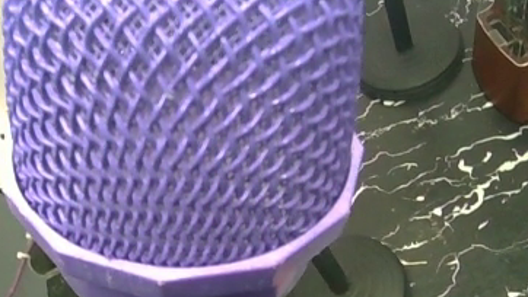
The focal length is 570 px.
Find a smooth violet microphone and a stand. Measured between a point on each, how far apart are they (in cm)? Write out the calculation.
Smooth violet microphone: pixel (183, 13), depth: about 5.7 cm
Stand: pixel (406, 67), depth: about 58.0 cm
Difference across the image: about 26.5 cm
Depth difference = 58.0 - 5.7 = 52.3 cm
Distance = sqrt(difference across the image^2 + depth difference^2) = sqrt(26.5^2 + 52.3^2) = 58.6 cm
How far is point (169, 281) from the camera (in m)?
0.071
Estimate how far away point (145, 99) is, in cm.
6.1
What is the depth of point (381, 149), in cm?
56.6
